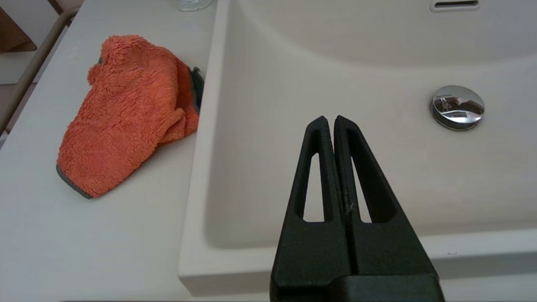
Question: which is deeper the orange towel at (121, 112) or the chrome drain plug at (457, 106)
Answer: the chrome drain plug

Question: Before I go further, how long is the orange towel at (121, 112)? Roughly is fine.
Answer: 16 centimetres

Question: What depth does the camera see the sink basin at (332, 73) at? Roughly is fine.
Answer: 46 centimetres

